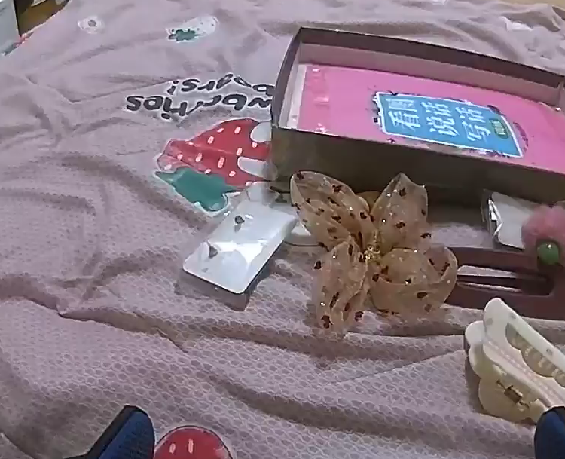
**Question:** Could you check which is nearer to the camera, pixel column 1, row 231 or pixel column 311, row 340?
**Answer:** pixel column 311, row 340

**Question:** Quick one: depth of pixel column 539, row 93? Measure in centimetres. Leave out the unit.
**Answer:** 45.1

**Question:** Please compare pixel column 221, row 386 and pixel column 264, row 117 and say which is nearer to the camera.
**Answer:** pixel column 221, row 386

